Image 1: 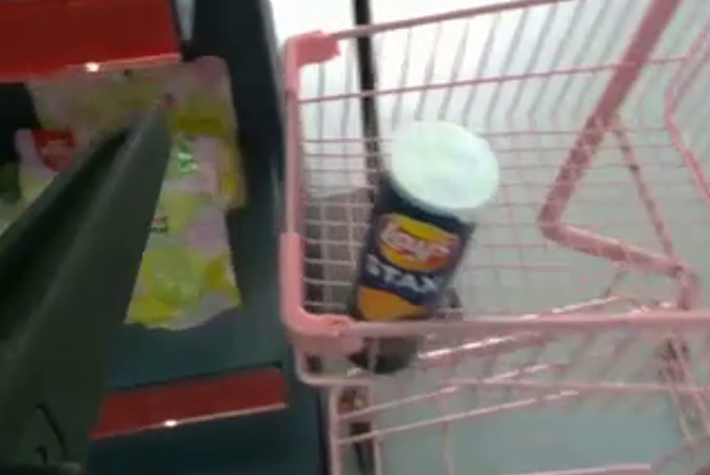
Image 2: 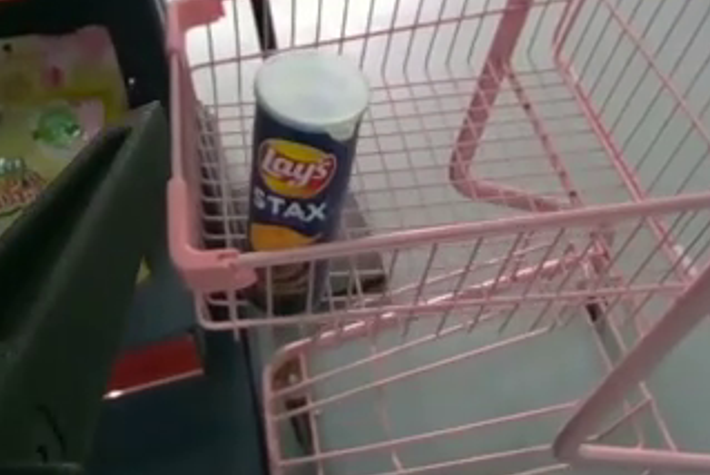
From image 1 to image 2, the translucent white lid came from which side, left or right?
right
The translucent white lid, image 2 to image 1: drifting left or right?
right
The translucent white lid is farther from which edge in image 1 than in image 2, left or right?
left
